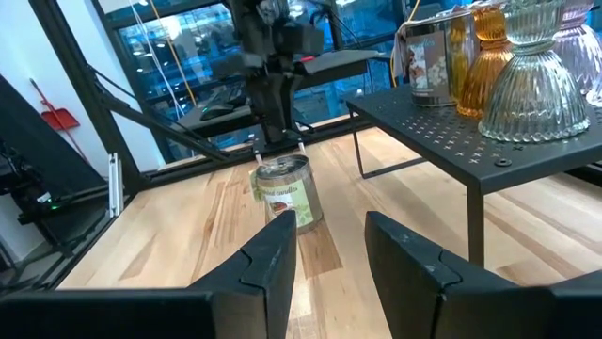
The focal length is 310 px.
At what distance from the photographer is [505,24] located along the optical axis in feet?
0.693

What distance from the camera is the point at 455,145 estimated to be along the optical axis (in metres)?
0.233

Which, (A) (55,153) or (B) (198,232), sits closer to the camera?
(B) (198,232)

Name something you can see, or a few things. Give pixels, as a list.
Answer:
- clear ribbed glass (527,79)

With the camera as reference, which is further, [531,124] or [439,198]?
[439,198]

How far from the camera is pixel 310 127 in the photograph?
31.55 inches

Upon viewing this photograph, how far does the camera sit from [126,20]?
3.029 metres

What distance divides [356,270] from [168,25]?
346.0 cm

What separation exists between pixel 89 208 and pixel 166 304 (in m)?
0.855

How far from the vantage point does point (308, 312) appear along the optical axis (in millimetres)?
293

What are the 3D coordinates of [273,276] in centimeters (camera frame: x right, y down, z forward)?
(-0.7, 2.2, 6.4)

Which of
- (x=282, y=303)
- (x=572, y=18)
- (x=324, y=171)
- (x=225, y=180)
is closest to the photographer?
(x=282, y=303)

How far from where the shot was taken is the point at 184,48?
10.298 feet

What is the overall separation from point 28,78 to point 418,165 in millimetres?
3434

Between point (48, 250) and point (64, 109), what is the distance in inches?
50.15

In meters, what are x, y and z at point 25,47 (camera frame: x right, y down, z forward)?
(-2.355, -1.029, 2.532)

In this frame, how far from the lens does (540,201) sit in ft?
1.162

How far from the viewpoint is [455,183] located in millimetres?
434
